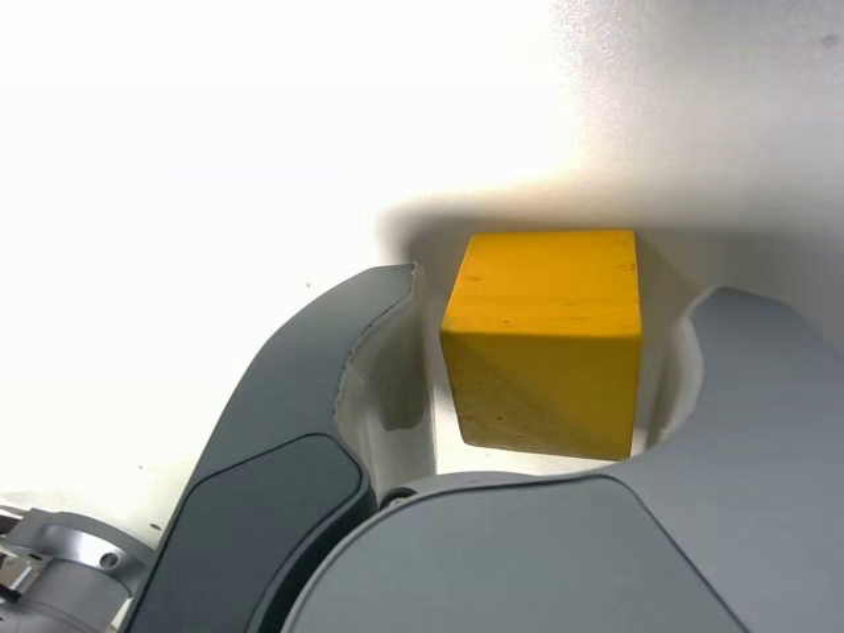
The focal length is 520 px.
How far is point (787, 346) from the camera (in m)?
0.08
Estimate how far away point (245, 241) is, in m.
0.16
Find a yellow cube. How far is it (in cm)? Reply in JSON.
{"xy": [541, 335], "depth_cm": 10.0}
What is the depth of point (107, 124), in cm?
14.8
